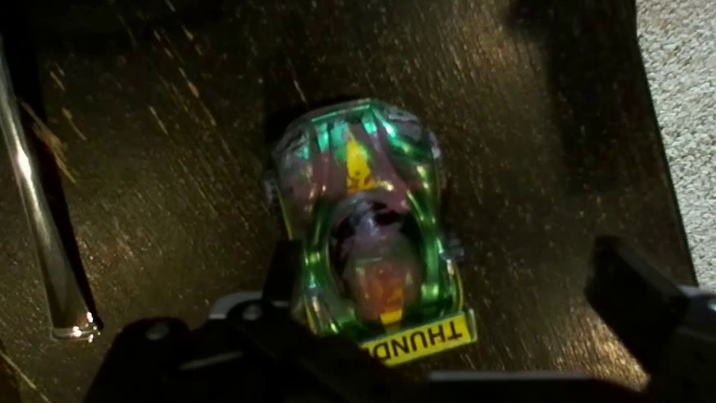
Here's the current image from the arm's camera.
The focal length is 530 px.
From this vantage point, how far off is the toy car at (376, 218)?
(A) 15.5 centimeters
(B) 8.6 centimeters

A

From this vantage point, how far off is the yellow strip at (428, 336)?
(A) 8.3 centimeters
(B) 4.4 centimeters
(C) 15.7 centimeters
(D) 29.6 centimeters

C

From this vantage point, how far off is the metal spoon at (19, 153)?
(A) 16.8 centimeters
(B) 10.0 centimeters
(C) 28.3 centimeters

A

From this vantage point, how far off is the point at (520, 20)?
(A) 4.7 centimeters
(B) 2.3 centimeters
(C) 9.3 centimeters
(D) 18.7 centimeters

D

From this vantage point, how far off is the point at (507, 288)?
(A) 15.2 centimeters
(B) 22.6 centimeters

B

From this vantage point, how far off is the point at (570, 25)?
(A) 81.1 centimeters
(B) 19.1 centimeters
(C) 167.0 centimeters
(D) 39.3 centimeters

B

